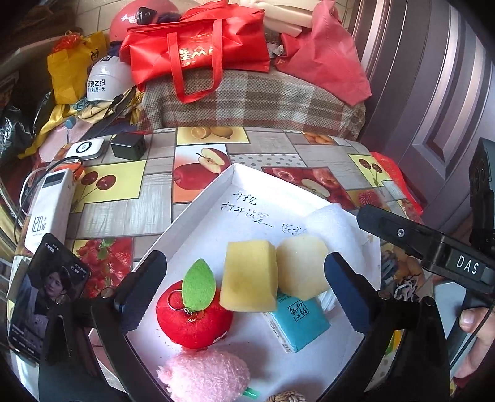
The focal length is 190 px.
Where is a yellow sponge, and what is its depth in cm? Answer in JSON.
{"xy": [249, 275], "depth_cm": 14.3}
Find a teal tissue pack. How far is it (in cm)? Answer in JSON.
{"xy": [297, 318], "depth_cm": 15.3}
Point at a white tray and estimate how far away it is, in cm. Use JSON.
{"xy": [198, 201], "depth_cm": 22.5}
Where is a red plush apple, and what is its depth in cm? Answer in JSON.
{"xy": [195, 316], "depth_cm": 13.0}
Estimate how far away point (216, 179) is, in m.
0.249
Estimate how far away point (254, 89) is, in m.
0.459
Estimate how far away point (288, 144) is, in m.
0.426
